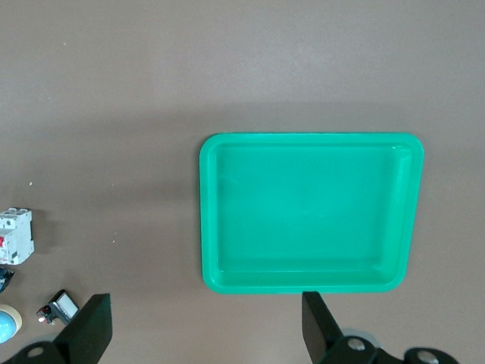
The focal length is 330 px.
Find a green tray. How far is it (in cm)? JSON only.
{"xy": [305, 211], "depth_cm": 52.3}
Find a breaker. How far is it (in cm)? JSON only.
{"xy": [7, 243], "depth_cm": 46.7}
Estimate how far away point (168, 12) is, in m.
0.447
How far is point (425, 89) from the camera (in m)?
0.475
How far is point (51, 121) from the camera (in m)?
0.484
